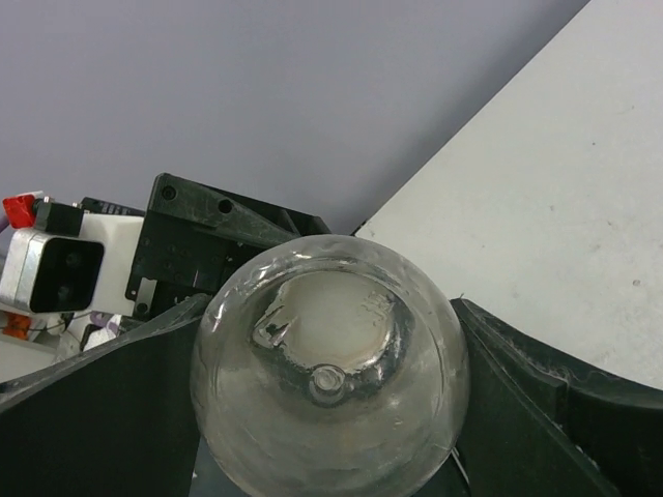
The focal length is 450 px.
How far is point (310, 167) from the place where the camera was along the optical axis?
0.720 m

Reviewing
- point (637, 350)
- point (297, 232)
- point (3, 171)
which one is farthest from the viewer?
point (3, 171)

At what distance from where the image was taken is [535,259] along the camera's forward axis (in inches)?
21.41

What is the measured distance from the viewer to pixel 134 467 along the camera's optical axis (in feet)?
0.282

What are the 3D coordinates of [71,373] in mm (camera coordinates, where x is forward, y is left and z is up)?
(80, 46, -22)

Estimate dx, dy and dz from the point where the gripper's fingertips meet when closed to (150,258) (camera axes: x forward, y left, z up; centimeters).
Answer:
(10.1, 10.0, 1.3)

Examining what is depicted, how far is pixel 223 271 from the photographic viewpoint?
0.260 m

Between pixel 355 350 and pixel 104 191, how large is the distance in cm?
60.7

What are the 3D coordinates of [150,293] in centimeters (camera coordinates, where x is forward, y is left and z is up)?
(26.4, 10.6, -2.6)

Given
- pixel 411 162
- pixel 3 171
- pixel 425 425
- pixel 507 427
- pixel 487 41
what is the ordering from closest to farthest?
pixel 507 427 → pixel 425 425 → pixel 3 171 → pixel 487 41 → pixel 411 162

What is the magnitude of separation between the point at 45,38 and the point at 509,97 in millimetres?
617

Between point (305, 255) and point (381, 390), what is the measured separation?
0.045m

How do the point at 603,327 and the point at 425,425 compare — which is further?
the point at 603,327

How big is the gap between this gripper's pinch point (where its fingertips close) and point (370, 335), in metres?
0.022

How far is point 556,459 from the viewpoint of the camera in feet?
0.230

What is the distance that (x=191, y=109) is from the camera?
23.71 inches

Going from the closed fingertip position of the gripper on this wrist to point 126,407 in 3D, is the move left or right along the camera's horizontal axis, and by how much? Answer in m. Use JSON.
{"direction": "left", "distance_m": 0.037}

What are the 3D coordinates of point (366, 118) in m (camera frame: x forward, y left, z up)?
(0.699, -0.054, 0.202)

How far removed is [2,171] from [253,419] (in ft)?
2.029

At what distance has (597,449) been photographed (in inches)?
2.34

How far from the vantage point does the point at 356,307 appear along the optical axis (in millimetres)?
133

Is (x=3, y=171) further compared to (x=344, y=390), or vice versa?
(x=3, y=171)

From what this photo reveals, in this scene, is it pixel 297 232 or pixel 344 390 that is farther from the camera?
pixel 297 232

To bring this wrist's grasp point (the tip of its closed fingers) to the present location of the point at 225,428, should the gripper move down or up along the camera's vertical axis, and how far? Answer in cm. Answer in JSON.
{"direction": "down", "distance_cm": 2.9}

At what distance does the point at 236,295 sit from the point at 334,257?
0.095ft

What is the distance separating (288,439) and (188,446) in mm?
27

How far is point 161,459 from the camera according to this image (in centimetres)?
9.9
